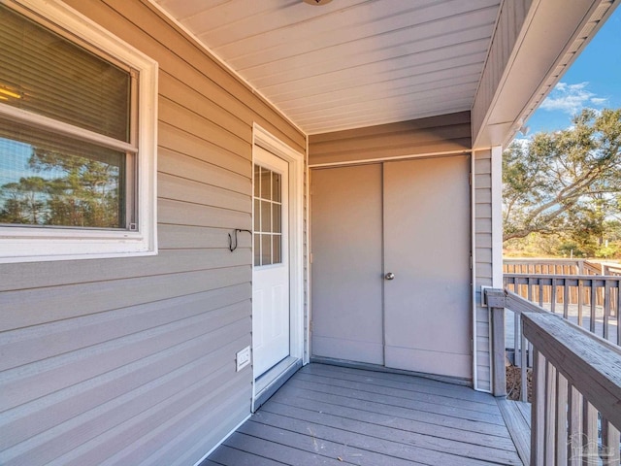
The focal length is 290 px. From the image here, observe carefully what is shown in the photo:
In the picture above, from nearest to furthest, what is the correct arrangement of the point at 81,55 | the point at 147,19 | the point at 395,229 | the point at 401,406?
the point at 81,55 < the point at 147,19 < the point at 401,406 < the point at 395,229

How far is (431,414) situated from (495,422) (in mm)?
432

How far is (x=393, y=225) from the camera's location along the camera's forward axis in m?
2.92

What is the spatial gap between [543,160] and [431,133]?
5.63 m

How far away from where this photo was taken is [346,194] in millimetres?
3107

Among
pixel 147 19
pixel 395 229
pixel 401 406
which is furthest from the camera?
pixel 395 229

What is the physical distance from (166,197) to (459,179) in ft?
8.12

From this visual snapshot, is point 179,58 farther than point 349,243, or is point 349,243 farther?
point 349,243

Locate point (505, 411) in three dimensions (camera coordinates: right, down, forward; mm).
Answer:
(1495, 1369, 2240)

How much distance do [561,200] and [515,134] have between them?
5.87 m

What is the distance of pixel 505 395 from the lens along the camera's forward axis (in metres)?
2.47

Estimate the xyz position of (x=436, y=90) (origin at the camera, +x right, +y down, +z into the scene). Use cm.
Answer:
(97, -110, 226)

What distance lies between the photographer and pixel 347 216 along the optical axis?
310 cm

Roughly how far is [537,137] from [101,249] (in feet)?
27.3

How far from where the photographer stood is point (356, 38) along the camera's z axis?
5.44 ft

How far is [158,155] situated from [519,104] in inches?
79.9

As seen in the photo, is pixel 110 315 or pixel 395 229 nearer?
pixel 110 315

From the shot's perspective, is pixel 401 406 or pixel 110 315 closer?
pixel 110 315

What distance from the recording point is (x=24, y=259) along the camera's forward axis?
0.96m

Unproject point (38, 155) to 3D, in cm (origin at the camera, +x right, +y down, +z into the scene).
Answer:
(-96, -27, 103)

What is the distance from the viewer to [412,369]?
283cm

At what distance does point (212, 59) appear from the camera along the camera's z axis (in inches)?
71.9

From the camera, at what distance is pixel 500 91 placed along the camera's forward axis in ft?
5.24
